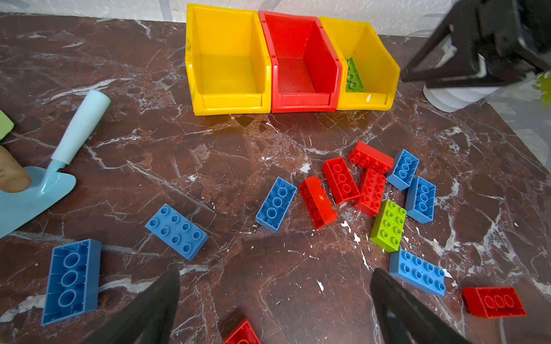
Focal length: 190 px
If this image were spun half a turn, would the gripper appear right of the small blue studded plastic brick near (410,269)?

yes

Reading the photo left to right like a line of English text, do you come to the blue lego near (422,191) after or before the photo's centre?

after

To back off from the blue lego near (422,191), should the gripper head right or left in the camera's view?

left

